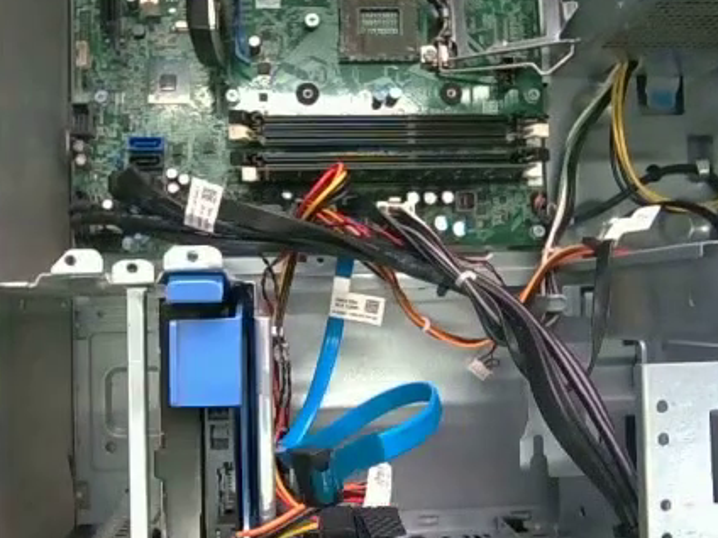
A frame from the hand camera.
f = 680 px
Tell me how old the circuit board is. I can't tell its age from the photo.
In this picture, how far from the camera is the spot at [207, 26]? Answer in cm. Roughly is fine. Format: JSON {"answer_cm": 28}
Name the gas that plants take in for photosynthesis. Carbon dioxide.
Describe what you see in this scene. This is the inside of an open desktop computer case, seen from above. A green circuit board with memory slots and a processor socket fills the top, and a thick bundle of dark cables crosses below it. The lower part of the metal case holds a looped flat blue cable, coloured wires and a bay with a bright blue plastic piece.
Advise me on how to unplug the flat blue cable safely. Power off, then pull the connector, not the cable.
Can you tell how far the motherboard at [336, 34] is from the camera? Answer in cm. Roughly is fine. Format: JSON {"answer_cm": 35}
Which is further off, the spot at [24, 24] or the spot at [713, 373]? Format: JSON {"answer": "spot at [24, 24]"}
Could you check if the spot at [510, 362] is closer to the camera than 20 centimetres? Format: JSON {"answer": false}
